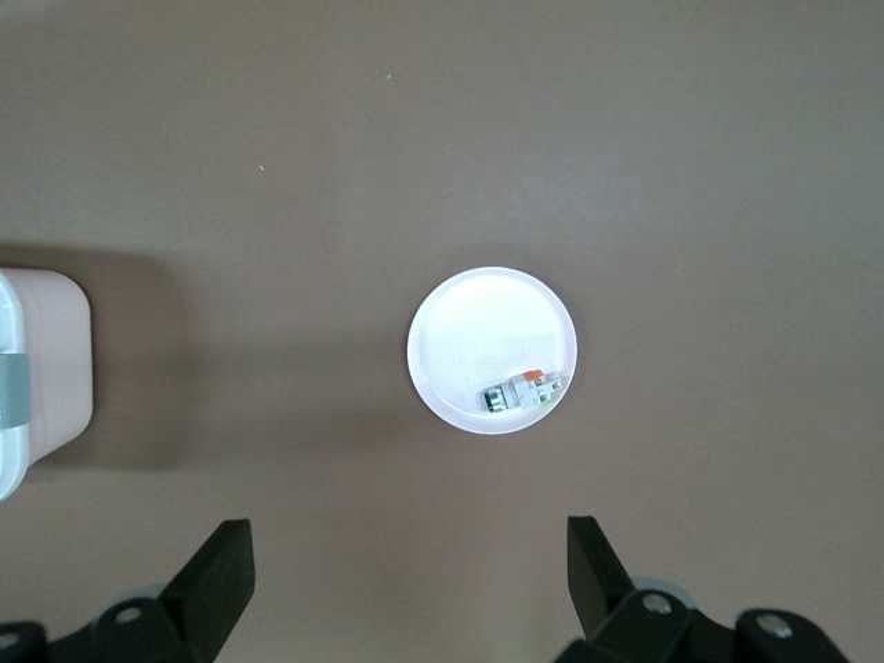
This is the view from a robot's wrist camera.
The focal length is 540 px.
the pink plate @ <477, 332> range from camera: 59.6 centimetres
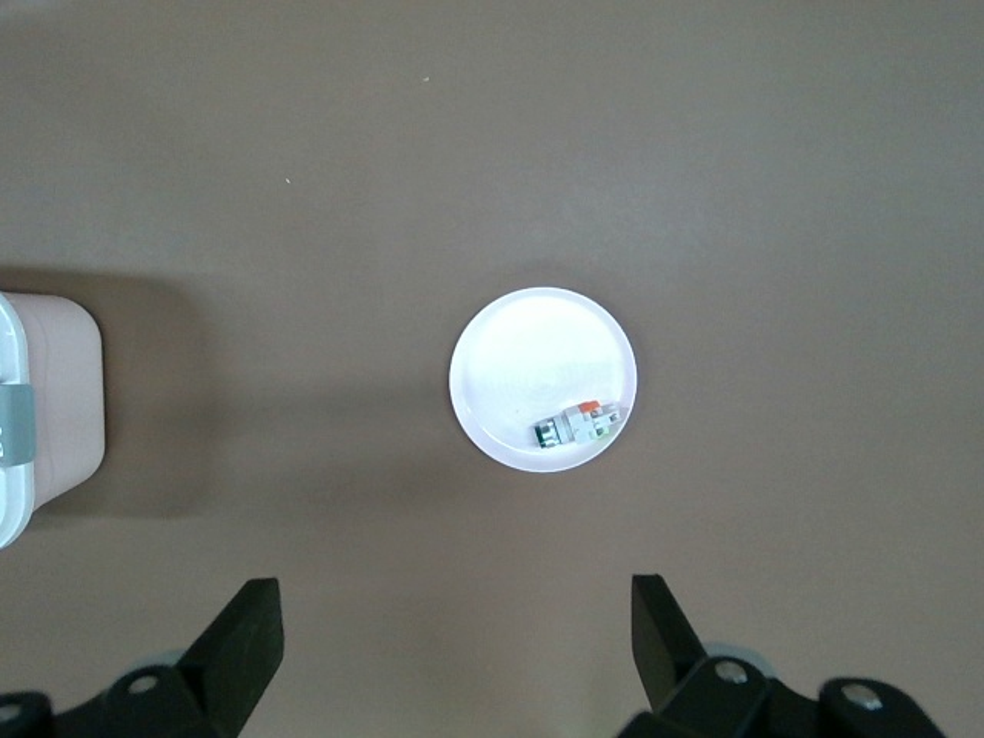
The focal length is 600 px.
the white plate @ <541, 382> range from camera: 60.4 centimetres
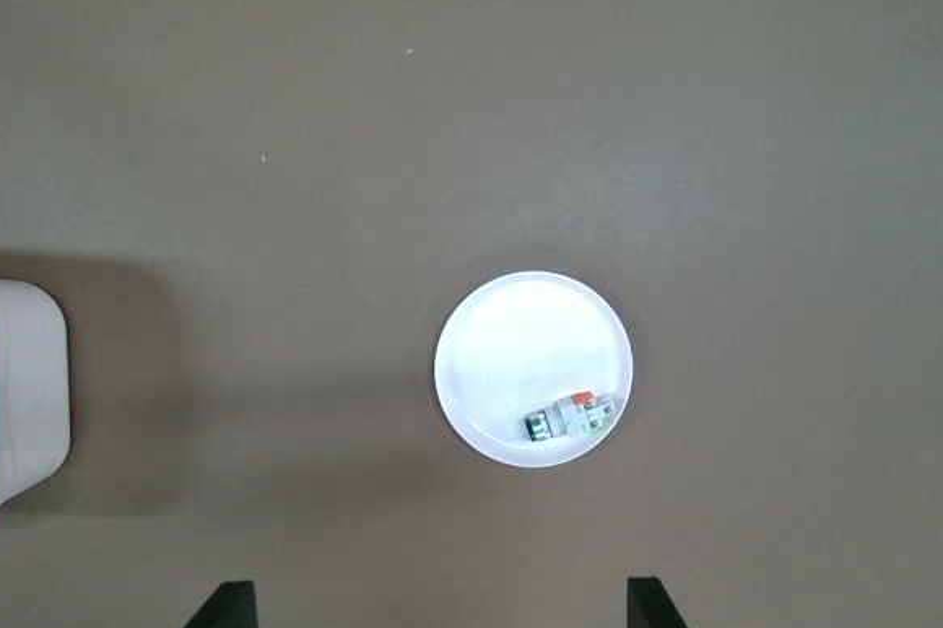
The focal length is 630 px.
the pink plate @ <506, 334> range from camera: 59.9 centimetres
